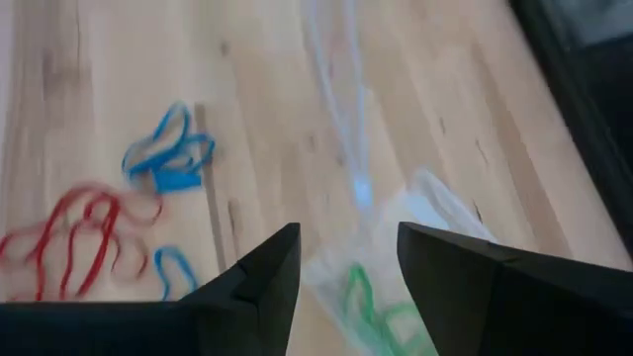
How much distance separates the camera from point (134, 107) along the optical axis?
0.299 m

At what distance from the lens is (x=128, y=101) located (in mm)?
300

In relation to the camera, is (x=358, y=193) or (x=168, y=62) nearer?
(x=358, y=193)

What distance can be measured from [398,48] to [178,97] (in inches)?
8.93

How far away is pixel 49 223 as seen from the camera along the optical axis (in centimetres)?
26.6

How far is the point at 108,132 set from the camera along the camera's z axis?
0.954 feet

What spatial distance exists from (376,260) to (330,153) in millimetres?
104

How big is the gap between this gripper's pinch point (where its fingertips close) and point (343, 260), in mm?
171

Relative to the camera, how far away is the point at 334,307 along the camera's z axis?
0.260 meters

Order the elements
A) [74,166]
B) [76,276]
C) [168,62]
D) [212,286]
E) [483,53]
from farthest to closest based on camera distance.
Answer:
[483,53] → [168,62] → [74,166] → [76,276] → [212,286]

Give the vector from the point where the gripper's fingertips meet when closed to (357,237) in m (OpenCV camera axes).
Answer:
(0.024, 0.032, 0.169)

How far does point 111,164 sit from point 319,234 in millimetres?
195

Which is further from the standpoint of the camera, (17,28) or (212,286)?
(17,28)

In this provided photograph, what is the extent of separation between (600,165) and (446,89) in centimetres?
15.9

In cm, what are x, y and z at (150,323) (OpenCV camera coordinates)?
(-1.9, 1.6, 3.6)

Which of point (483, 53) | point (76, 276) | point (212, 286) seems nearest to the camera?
point (212, 286)

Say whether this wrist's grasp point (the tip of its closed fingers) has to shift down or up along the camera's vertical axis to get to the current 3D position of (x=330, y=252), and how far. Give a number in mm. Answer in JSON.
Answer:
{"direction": "down", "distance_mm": 43}

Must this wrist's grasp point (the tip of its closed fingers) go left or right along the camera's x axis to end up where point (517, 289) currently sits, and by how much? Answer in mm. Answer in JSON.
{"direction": "right", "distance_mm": 25}

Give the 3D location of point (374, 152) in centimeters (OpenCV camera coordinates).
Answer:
(5.3, -2.6, 30.1)

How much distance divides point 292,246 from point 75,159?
0.290 m

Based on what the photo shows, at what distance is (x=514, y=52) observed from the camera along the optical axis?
34.2 cm

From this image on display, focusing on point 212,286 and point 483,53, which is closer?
point 212,286

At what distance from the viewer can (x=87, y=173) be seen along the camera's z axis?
0.916ft

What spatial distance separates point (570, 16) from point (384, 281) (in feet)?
1.257

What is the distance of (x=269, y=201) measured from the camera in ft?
0.926

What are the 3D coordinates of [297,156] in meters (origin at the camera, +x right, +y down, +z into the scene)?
(-0.019, -0.021, 0.295)

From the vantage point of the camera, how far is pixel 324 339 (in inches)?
10.00
